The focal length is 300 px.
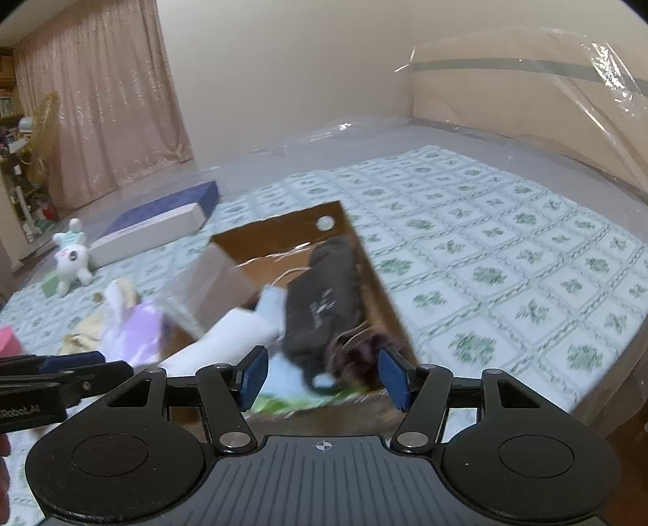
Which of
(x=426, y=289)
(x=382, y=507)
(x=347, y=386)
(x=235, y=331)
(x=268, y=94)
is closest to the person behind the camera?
(x=382, y=507)

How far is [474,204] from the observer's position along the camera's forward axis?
54.5 cm

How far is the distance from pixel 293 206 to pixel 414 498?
644 mm

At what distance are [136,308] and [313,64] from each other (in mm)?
1463

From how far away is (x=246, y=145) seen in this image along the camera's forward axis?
1.384m

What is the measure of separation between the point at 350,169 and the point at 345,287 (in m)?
0.606

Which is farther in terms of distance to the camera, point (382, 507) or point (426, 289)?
point (426, 289)

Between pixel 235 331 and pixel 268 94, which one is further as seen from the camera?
pixel 268 94

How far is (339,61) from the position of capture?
1.272 meters

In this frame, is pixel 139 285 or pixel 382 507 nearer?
pixel 382 507

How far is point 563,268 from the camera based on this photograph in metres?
0.348

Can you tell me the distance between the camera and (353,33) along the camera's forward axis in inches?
46.94

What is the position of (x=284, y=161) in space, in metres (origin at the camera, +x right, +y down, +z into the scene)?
(-0.140, -0.430, 1.042)

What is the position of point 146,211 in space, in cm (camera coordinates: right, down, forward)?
(-51.4, -19.9, 76.2)

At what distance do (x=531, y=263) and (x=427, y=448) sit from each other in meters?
0.437

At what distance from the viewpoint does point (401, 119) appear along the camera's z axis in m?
1.464

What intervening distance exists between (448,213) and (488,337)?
309 millimetres

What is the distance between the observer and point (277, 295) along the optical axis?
1.259 feet

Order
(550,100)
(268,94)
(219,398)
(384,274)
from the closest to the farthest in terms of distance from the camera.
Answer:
(219,398) → (384,274) → (550,100) → (268,94)

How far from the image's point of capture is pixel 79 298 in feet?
1.809

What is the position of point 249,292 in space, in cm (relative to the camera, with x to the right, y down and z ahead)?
(-9.9, 1.7, 40.3)

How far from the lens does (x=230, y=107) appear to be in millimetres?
1260

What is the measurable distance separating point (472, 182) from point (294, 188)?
447mm
